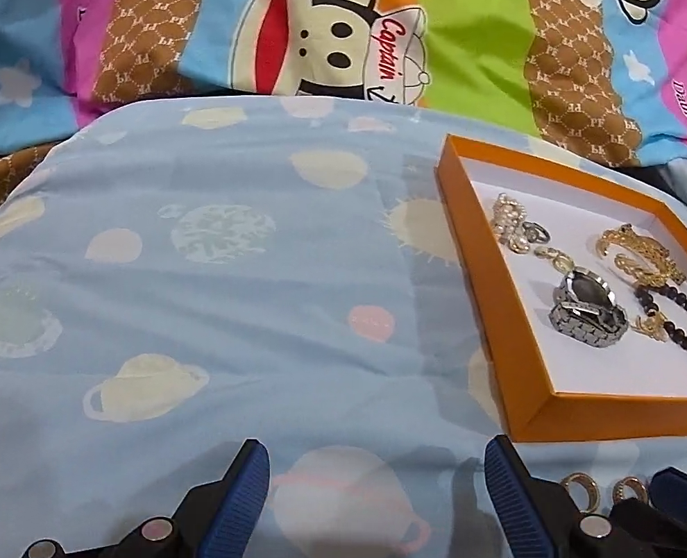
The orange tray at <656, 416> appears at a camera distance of 12.8 cm.
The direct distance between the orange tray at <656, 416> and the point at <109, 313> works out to 22.4 cm.
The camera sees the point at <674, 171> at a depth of 42.3 cm.
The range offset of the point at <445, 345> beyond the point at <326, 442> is 4.0 cm.
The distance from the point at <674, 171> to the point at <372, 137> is 42.0 cm.
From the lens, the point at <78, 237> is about 19.0 cm away.
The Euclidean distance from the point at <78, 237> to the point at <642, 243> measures 36.9 cm.
